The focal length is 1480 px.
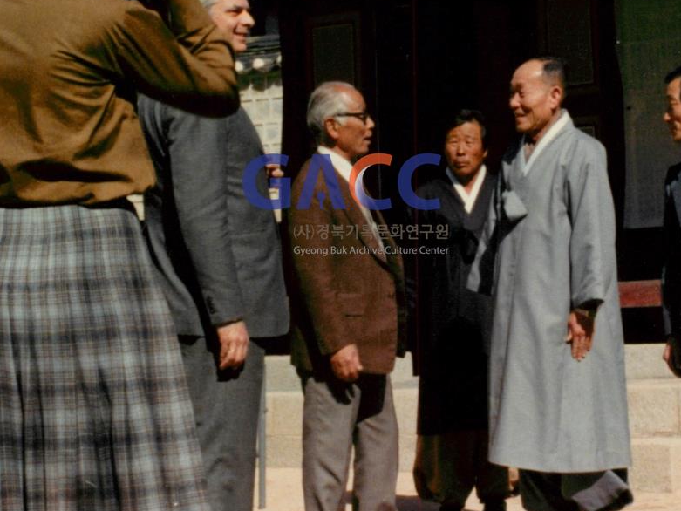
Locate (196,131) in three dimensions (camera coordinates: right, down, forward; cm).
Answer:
(-46, -39, 468)

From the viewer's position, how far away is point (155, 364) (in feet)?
11.0

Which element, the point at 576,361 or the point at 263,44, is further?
the point at 263,44

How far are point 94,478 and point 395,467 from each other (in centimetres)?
301

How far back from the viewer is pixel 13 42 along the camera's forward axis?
10.7ft

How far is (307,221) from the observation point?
5.98m

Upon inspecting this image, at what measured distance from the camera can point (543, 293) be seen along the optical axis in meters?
5.97

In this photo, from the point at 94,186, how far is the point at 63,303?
0.27m

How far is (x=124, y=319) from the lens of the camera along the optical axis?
10.9 feet

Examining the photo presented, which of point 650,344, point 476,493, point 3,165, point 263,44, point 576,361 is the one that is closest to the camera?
point 3,165

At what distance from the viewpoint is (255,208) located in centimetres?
502

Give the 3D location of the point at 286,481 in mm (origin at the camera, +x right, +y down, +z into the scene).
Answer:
(-315, 1316, 8653)

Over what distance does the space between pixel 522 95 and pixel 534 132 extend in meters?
0.17

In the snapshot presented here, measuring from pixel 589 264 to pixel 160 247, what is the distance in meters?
1.88

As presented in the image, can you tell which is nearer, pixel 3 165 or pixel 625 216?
pixel 3 165

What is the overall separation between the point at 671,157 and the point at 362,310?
4.11m

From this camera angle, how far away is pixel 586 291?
5.84 m

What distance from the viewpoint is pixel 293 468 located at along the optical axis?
29.9 feet

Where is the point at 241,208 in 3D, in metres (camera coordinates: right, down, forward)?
(-0.33, -0.16, 4.94)

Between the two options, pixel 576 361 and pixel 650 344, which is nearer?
pixel 576 361

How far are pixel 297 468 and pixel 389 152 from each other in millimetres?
2395

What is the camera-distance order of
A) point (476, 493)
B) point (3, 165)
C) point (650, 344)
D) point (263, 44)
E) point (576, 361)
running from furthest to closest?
point (263, 44) → point (650, 344) → point (476, 493) → point (576, 361) → point (3, 165)

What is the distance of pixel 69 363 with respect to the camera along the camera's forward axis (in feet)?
10.8
